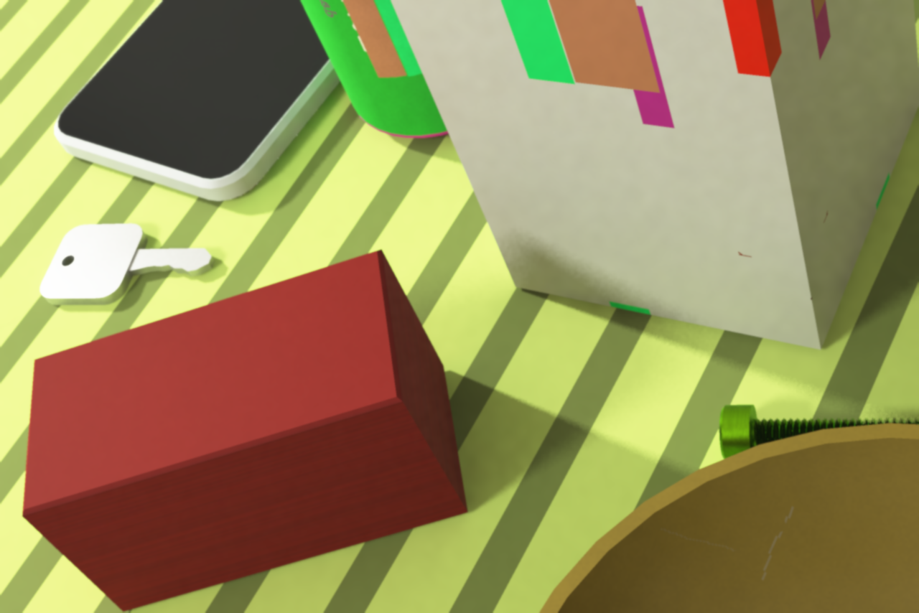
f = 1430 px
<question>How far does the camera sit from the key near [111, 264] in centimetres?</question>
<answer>37.8 cm</answer>
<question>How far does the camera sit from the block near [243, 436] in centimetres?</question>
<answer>27.4 cm</answer>
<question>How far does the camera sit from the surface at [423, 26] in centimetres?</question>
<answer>27.1 cm</answer>
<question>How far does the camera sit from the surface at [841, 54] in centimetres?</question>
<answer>27.2 cm</answer>
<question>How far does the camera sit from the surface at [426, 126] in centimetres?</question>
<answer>36.7 cm</answer>
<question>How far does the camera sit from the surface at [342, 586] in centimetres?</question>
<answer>29.9 cm</answer>
